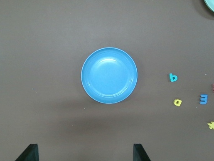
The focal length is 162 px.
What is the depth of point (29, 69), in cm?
58.2
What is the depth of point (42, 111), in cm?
60.6
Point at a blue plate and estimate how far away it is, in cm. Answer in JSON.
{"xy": [109, 75], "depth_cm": 57.9}
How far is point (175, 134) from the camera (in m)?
0.622
